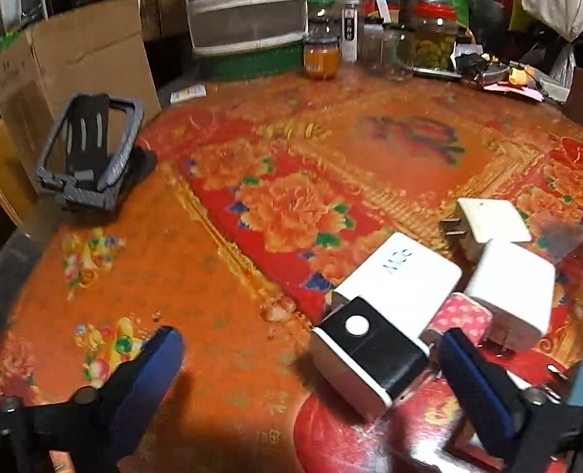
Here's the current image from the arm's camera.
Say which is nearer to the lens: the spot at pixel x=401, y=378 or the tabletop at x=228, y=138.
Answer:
The spot at pixel x=401, y=378
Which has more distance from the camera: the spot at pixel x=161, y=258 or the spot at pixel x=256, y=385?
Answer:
The spot at pixel x=161, y=258
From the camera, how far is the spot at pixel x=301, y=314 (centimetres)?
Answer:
20.0 cm
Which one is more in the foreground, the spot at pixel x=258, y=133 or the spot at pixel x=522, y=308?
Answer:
The spot at pixel x=522, y=308
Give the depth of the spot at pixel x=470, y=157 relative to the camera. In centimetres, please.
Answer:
32.1 cm
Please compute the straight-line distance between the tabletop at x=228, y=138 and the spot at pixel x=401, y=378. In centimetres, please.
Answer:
35.0 cm
